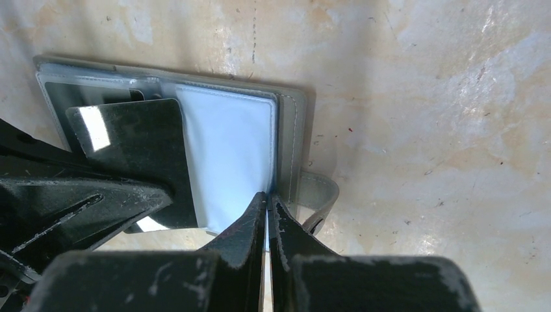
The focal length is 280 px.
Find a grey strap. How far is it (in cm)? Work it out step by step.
Location: (318, 188)
Endpoints: (298, 200), (332, 206)
Span in pixels = √((332 − 298)² + (206 − 200)²) = 35 px
Physical span ≈ 1.8 cm
Distance from the camera = focal length × physical span / span in pixels = 280 × 1.8 / 35 = 14.4 cm
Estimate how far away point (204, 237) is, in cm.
19.5
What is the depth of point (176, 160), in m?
0.15
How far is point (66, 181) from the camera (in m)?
0.14
